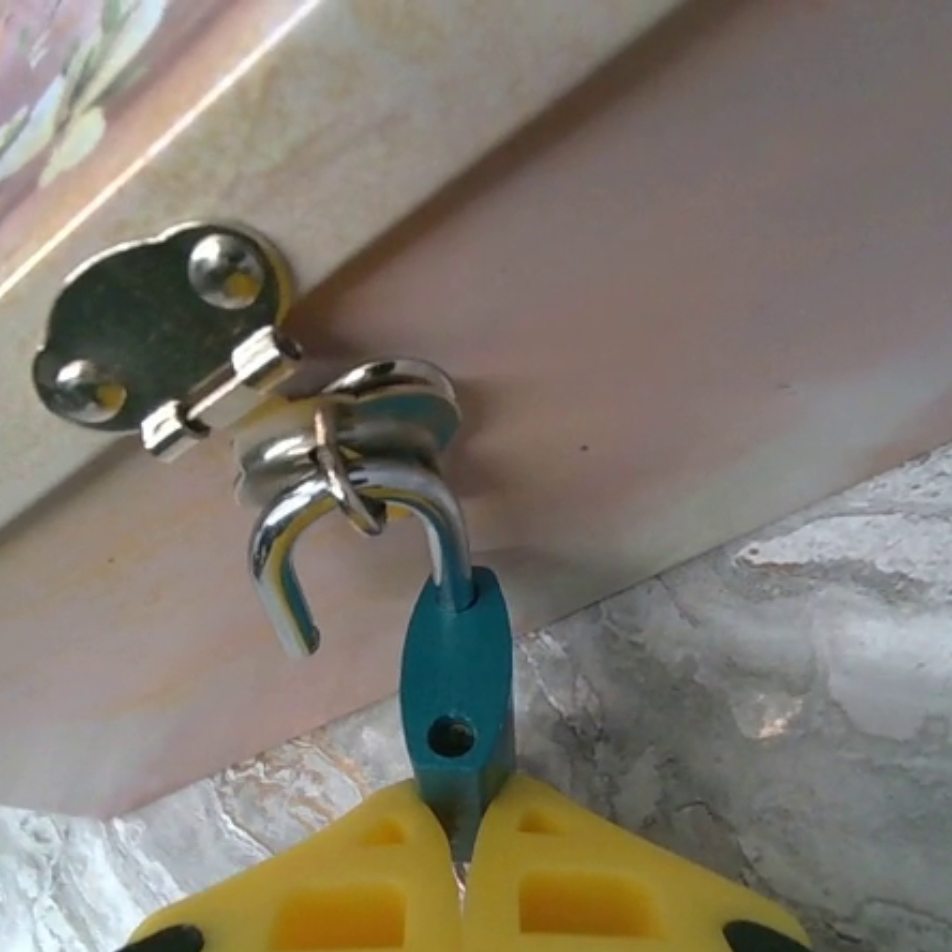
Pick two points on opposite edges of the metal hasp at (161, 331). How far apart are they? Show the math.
Real span ≈ 1.6 cm
Edges: (112, 249), (218, 425)
Apparent span = √((218 − 112)² + (425 − 249)²) = 205 px
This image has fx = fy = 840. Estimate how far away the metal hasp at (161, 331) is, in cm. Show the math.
Depth = focal length × real span ÷ apparent span = 840 × 1.6 ÷ 205 = 6.6 cm
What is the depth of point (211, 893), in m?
0.070
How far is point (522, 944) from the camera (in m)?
0.061
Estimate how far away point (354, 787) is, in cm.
13.2
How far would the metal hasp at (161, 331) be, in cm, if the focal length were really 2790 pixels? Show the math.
Depth = focal length × real span ÷ apparent span = 2790 × 1.6 ÷ 205 = 21.8 cm
